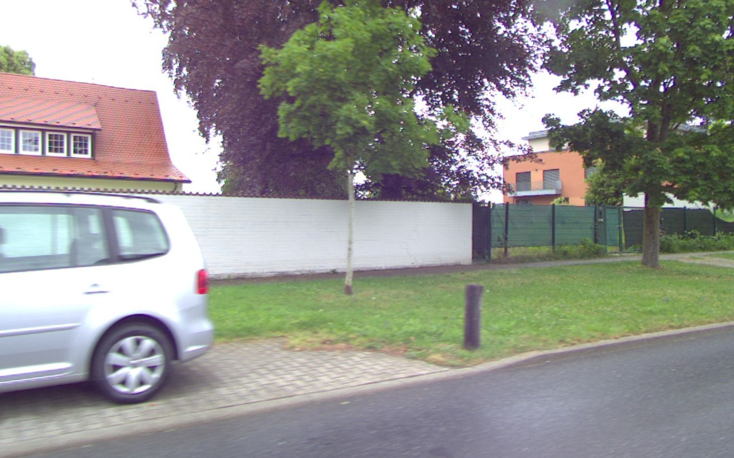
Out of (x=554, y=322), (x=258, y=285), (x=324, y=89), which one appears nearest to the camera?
(x=554, y=322)

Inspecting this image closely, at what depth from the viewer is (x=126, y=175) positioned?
977 inches

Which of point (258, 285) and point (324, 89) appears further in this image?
point (258, 285)

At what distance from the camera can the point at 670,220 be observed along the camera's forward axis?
26.4m

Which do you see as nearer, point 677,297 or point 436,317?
point 436,317

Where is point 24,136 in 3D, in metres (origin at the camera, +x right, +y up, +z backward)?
(-17.66, 4.56, -27.26)

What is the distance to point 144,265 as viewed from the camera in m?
4.44

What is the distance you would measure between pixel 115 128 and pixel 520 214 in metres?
20.6

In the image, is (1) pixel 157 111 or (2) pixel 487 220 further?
(1) pixel 157 111

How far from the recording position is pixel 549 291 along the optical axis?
37.5 feet

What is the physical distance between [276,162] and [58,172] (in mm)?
12937

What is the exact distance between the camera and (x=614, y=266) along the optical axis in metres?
16.6

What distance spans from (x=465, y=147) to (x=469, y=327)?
11.5m

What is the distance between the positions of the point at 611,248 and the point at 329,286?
15.6 m

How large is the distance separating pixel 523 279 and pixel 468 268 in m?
2.89

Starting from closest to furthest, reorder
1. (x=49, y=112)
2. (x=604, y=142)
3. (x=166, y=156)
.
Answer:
(x=604, y=142) < (x=49, y=112) < (x=166, y=156)

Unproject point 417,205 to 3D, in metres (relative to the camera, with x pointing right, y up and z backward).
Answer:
(1.47, 0.68, -17.40)

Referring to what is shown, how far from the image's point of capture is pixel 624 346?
729 cm

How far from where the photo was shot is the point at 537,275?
13.9m

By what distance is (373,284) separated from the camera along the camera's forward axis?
37.5 ft

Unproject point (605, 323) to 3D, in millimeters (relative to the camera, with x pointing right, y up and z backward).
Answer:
(3089, -1188, -7899)

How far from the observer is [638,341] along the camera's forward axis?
24.9ft

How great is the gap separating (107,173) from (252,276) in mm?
14144
